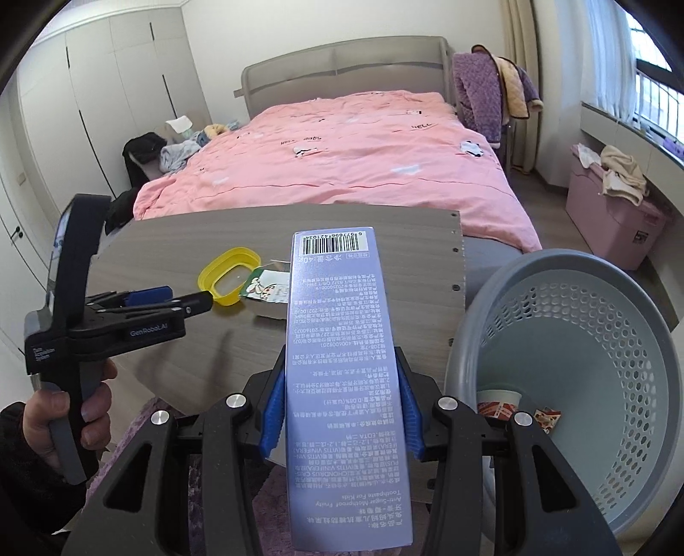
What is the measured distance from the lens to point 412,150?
2.255ft

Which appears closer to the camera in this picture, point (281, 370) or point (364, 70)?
point (281, 370)

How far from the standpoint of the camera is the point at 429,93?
143.2 cm

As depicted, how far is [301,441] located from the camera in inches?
3.15

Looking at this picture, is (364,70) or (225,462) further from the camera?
(364,70)

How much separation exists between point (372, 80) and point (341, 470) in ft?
7.707

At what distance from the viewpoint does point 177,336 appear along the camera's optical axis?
5.93 inches

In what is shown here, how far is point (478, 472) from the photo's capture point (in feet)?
0.149

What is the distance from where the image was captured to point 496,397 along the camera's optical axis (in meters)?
0.285

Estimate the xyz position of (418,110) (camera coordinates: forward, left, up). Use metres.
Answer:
(1.256, -0.453, 1.044)

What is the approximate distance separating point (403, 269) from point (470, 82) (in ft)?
4.510

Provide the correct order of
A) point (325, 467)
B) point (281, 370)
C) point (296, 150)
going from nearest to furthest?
1. point (325, 467)
2. point (281, 370)
3. point (296, 150)

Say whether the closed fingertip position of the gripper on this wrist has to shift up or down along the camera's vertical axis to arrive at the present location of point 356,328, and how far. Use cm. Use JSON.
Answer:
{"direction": "up", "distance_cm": 2.0}

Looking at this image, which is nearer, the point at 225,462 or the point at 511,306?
the point at 225,462

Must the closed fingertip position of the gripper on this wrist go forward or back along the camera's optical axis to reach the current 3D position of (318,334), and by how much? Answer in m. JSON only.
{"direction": "back", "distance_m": 0.025}

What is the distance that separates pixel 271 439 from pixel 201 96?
132.54 inches

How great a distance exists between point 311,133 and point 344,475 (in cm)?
127.5

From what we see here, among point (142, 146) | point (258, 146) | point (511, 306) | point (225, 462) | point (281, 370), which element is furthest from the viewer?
point (142, 146)

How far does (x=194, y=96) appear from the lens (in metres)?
1.983

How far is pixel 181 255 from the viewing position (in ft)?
1.135

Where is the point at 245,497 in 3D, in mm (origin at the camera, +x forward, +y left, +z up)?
(42, 22, -48)

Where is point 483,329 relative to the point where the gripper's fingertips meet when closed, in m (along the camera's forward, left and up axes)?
(0.025, -0.092, 0.008)

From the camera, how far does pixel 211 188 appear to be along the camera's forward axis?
2.464 feet

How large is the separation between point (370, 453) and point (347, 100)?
219.9cm

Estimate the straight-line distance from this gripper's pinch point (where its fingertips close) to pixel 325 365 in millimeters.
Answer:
34

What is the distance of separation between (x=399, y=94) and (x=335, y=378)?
6.833ft

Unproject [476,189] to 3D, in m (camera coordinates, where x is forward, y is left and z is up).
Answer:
(0.500, -0.296, 0.216)
